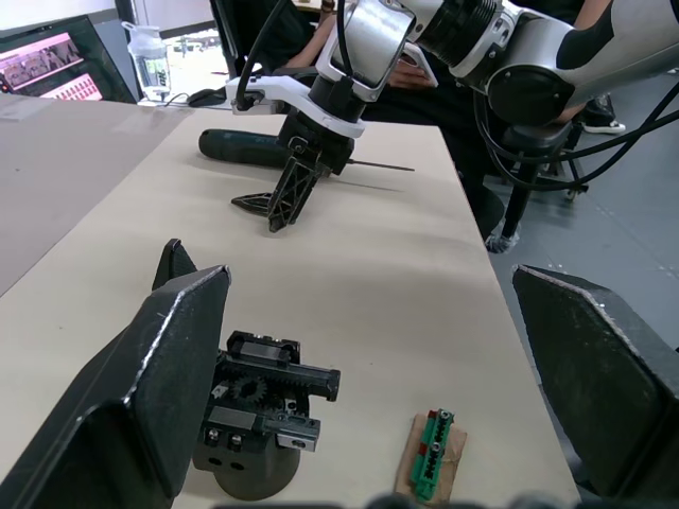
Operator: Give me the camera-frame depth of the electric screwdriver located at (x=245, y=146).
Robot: The depth is 19.8 inches.
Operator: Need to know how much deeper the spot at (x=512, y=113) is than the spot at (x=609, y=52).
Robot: Looks like 2.6 inches.
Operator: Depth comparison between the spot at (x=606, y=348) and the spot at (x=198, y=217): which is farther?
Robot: The spot at (x=198, y=217) is farther.
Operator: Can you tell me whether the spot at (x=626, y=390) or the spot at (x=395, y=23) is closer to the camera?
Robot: The spot at (x=626, y=390).
